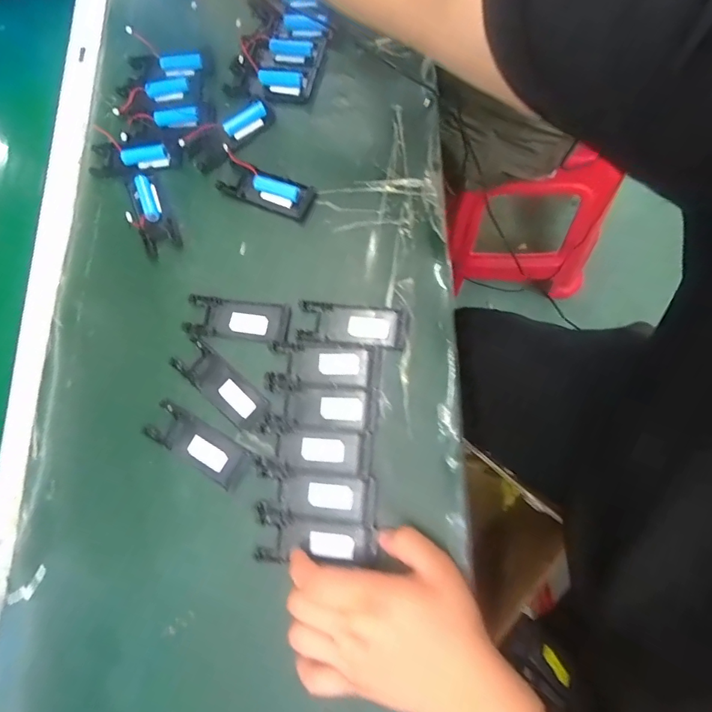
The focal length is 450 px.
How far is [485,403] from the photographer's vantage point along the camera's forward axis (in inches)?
22.90

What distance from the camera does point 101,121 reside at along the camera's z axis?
52.8 cm

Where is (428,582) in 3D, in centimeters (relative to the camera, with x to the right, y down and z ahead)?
(5.3, 16.6, 33.3)

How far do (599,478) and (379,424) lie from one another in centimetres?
29.7

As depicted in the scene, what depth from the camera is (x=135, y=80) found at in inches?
20.98

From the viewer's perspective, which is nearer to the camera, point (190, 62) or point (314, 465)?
point (314, 465)

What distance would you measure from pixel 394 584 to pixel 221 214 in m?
0.389

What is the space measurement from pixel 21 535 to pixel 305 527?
258 mm

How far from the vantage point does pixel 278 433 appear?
41.3cm

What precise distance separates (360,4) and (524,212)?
91.2cm

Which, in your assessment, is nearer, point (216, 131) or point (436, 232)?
point (436, 232)

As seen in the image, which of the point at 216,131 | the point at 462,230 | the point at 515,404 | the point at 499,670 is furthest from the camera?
the point at 462,230

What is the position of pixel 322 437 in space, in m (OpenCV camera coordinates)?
(-0.030, 0.073, 0.409)

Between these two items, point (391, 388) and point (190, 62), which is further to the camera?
point (190, 62)

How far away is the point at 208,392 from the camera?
0.436 m

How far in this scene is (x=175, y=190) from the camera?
0.498 meters

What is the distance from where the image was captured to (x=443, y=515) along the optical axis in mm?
375

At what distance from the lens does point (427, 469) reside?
389 millimetres

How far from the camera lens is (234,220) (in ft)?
1.564

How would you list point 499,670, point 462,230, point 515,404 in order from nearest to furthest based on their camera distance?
point 499,670, point 515,404, point 462,230

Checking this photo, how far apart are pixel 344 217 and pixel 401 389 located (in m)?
0.188

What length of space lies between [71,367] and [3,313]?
297 mm

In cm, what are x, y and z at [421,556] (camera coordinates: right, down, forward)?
(5.0, 15.2, 34.3)
